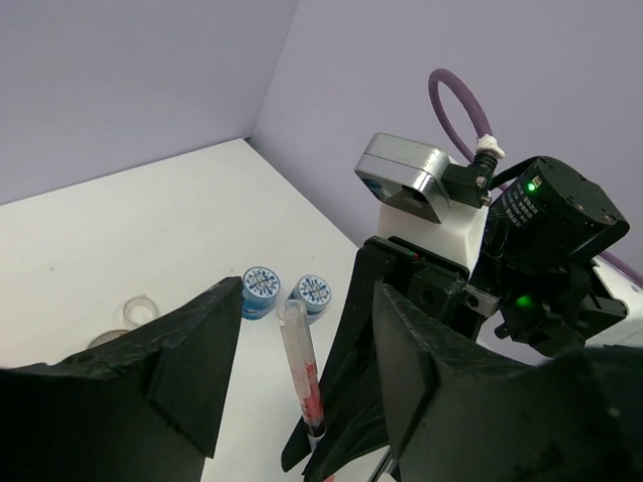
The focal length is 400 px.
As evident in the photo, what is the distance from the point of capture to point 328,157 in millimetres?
917

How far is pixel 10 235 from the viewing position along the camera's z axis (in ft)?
1.965

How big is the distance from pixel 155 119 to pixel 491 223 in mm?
684

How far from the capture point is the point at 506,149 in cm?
69.0

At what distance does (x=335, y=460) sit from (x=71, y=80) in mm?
632

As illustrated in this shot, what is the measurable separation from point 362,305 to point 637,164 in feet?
1.986

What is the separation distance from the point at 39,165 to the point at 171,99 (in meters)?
0.249

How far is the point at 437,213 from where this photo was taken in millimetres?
194

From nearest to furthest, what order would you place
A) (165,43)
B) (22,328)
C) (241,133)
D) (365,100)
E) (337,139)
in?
1. (22,328)
2. (165,43)
3. (365,100)
4. (337,139)
5. (241,133)

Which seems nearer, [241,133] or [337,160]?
[337,160]

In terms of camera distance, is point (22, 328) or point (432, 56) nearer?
point (22, 328)

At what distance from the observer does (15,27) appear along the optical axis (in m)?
0.479

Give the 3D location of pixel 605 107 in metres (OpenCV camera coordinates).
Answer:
(0.423, -0.200, 0.587)

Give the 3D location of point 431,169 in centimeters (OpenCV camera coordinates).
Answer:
(5.0, -3.2, 17.9)

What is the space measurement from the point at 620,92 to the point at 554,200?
0.497m

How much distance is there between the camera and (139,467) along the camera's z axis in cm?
7.2

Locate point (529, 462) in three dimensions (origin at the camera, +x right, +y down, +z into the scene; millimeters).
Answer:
(23, 24, 43)

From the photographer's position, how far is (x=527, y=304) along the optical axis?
28.8 cm

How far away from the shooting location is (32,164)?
61.9cm

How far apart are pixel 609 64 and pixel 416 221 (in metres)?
0.563

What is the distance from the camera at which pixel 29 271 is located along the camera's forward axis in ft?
1.889

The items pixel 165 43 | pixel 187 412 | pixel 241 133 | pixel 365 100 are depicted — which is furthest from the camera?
pixel 241 133
